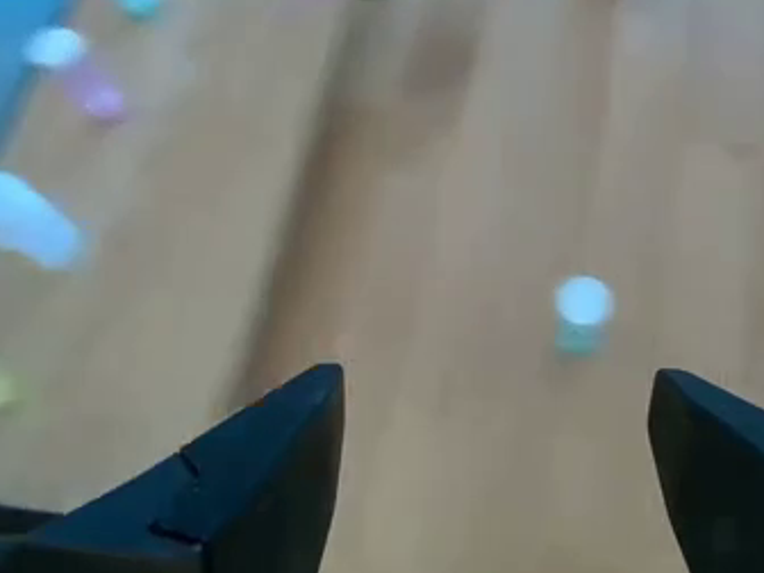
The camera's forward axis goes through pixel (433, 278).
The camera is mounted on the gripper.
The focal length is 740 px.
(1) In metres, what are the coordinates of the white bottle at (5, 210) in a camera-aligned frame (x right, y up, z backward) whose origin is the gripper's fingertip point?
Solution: (-0.229, 0.053, -0.264)
